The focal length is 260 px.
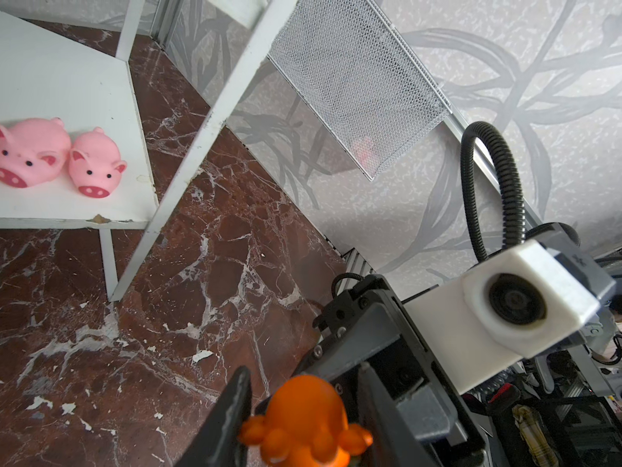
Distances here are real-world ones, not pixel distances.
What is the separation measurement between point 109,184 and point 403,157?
56.5cm

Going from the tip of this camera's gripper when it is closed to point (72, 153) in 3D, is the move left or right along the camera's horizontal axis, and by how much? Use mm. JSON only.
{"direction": "left", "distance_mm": 161}

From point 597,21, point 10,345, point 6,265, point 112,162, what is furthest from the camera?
point 597,21

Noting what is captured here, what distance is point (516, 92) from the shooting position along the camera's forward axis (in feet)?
1.615

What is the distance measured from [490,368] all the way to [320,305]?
433 mm

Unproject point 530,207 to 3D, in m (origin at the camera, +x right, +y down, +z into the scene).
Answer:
(0.449, -0.050, 0.541)

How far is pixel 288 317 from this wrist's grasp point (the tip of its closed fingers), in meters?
0.394

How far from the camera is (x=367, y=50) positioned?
52.3 cm

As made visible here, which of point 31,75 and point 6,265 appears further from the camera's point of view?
point 6,265

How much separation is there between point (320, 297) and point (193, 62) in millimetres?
648

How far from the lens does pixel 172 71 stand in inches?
23.63

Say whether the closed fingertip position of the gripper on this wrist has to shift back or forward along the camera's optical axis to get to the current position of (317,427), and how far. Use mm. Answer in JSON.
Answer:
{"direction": "back", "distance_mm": 24}

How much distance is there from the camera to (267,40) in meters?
0.129

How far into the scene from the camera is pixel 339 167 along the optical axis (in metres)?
0.668

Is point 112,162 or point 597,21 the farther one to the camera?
point 597,21

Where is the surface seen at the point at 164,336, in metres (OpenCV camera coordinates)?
(-0.186, 0.121, 0.329)

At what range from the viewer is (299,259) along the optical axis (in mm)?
575

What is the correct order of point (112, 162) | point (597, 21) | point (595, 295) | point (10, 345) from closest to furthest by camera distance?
1. point (595, 295)
2. point (112, 162)
3. point (10, 345)
4. point (597, 21)

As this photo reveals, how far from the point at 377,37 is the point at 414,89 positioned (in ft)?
0.382

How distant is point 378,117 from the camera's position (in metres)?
0.568

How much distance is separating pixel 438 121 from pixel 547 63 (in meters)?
0.191

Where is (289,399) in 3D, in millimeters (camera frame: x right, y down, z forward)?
(-6, 44, 75)

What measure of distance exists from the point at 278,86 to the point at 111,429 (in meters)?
0.651

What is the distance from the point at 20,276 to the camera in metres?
0.267

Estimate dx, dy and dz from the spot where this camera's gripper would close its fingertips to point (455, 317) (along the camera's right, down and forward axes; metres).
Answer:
(0.077, -0.010, 0.043)

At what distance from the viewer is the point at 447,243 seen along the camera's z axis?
660 mm

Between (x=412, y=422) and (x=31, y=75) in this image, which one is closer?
(x=412, y=422)
